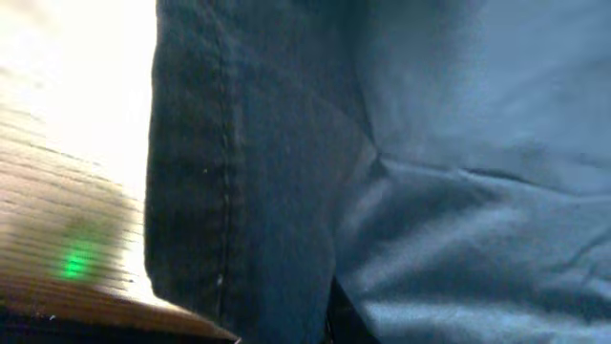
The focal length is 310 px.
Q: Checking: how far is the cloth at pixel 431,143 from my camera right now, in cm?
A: 18.6cm.
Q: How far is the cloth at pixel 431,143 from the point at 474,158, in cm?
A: 3.6cm.
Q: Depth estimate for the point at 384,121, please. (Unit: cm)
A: 17.3cm.
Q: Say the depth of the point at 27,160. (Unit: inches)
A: 5.3in.
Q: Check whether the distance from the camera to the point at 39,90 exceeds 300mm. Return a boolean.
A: False
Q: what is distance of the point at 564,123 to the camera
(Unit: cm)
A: 19.9cm.
